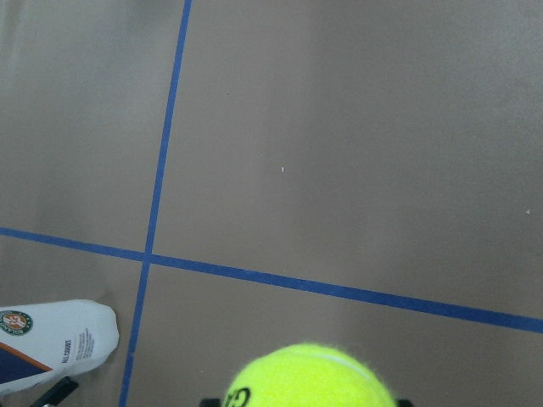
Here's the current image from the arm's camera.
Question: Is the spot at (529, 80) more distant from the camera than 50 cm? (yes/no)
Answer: No.

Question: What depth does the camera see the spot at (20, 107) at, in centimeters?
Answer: 55.6 cm.

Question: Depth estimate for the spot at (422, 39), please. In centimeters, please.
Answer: 35.2 cm.

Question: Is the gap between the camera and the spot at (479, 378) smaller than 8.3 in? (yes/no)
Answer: No.

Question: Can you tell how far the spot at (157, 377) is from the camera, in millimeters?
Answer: 406 mm.

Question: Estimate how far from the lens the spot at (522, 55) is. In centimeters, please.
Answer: 31.9 cm.

